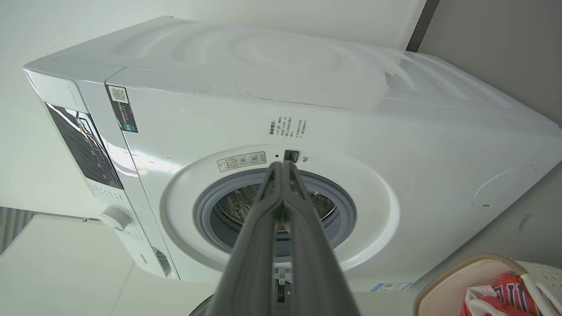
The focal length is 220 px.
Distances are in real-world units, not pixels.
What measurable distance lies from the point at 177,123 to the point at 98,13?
734 mm

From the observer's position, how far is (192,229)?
0.480 metres

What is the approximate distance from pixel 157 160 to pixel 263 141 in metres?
0.168

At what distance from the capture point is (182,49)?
37.4 centimetres

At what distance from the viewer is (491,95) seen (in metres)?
0.429

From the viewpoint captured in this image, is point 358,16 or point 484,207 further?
point 358,16

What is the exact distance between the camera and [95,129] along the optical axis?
0.969 feet

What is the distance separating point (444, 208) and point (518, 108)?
0.794 ft

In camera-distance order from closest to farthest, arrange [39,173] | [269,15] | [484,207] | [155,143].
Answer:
[155,143], [484,207], [269,15], [39,173]

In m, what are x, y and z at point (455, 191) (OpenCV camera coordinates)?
(0.311, 0.065, 0.372)

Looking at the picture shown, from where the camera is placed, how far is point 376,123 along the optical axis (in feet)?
0.936

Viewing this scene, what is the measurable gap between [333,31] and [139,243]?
2.803 ft

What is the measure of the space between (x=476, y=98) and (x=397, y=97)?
0.650ft

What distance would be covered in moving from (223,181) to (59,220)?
1559mm

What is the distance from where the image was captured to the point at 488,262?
0.339 m

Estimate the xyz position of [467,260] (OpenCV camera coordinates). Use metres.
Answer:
(0.325, 0.183, 0.356)

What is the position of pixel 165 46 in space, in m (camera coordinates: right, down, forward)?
(-0.198, -0.188, 0.370)

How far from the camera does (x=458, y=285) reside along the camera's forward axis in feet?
1.355

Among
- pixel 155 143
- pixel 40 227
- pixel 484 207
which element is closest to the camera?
pixel 155 143

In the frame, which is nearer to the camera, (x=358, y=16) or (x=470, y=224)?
(x=470, y=224)

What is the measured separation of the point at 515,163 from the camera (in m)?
0.334

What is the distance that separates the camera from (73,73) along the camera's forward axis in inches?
10.06

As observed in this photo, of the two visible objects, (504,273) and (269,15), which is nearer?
(504,273)
